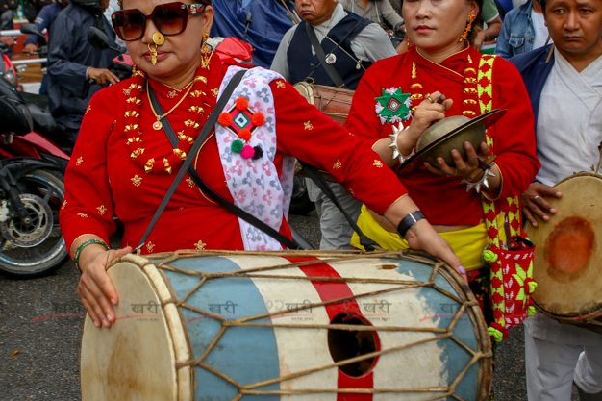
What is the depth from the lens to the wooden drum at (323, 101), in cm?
407.4
